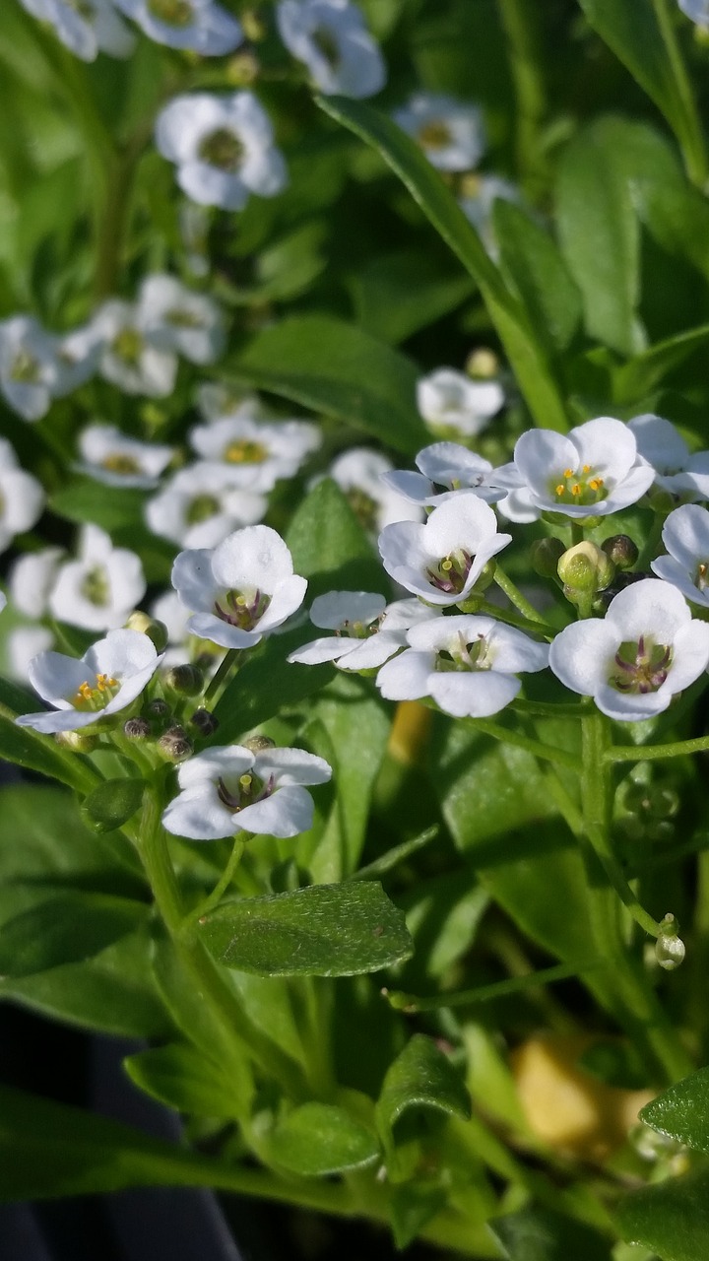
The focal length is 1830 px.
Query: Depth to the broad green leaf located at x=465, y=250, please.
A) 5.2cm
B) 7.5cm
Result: B) 7.5cm
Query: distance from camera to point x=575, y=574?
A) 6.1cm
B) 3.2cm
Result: A) 6.1cm
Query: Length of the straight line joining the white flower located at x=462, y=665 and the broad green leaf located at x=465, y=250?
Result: 2.2cm
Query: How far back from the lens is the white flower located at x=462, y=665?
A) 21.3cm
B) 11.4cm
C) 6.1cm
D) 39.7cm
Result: C) 6.1cm
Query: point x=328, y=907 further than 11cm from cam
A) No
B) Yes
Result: A) No
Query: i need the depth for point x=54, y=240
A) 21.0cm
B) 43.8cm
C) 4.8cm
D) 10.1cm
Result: D) 10.1cm
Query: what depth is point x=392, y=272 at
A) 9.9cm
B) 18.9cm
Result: A) 9.9cm
